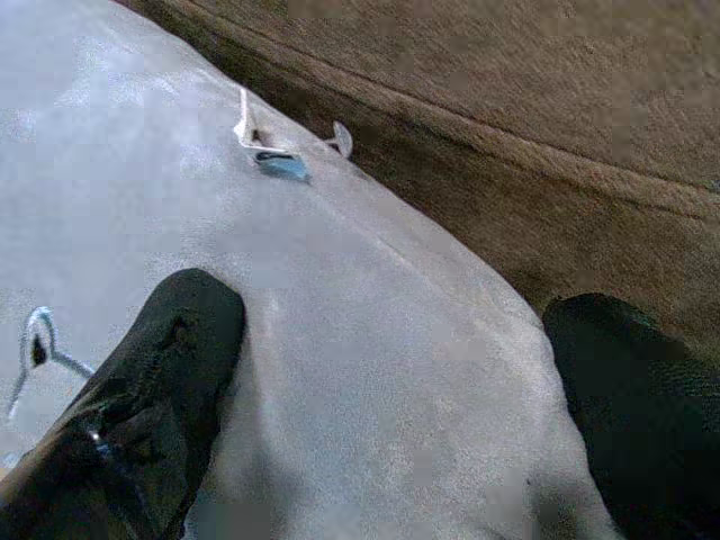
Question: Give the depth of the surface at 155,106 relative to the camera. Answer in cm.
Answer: 12.2

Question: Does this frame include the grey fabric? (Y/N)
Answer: Y.

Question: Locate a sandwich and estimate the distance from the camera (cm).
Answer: Not in this picture.

